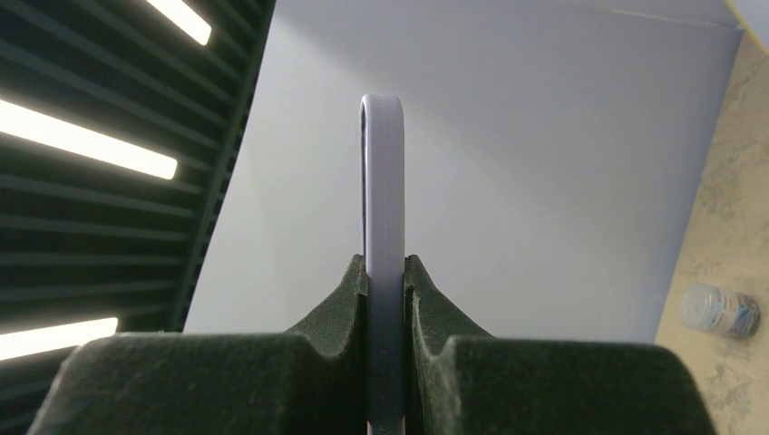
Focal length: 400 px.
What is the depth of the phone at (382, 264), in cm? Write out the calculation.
Physical size ~ 1.1 cm
Edges: (366, 264), (404, 264)
Size in the image = 404 - 366 = 38 px
Depth = focal length * physical size / size in the image = 400 * 1.1 / 38 = 11.6 cm
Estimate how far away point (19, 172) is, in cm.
195.1
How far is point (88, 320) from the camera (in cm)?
234.2
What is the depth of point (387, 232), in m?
0.114
